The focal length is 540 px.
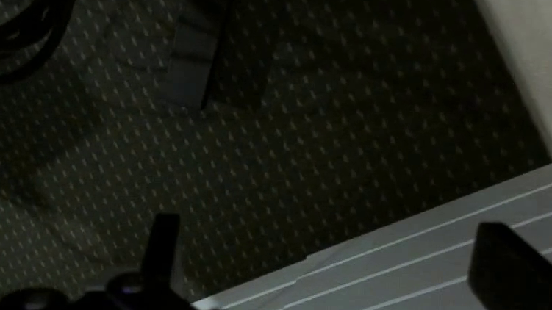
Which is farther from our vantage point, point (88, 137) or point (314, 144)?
point (88, 137)

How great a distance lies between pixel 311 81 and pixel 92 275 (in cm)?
54.9

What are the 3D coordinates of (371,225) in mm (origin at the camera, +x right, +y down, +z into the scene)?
(147, 109, 845)

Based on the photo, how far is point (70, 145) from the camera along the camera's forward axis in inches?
37.17

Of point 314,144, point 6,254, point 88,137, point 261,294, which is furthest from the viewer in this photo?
point 6,254

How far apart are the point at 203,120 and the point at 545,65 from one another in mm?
779

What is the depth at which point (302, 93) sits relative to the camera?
2.720 feet

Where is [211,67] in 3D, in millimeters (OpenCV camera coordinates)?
(-99, -133, 819)

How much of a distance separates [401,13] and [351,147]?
0.202 m

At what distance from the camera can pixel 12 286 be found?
104.5 centimetres

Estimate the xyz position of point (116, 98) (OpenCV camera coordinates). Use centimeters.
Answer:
(-27.1, -9.6, 90.3)

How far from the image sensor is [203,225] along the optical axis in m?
0.916

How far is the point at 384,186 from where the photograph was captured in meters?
0.829

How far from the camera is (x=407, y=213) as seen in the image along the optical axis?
82.6 centimetres

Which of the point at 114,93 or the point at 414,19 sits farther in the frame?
the point at 114,93

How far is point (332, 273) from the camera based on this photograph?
595 mm

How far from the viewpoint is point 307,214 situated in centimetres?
86.8

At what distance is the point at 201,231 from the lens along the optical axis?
919 millimetres

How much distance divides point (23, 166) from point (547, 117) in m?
1.007

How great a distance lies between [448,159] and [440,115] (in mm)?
65

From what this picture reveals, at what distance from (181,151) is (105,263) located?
0.275 metres

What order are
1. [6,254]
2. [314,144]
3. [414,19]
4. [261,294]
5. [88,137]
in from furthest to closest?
[6,254] → [88,137] → [314,144] → [414,19] → [261,294]

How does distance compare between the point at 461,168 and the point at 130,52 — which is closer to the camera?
the point at 461,168
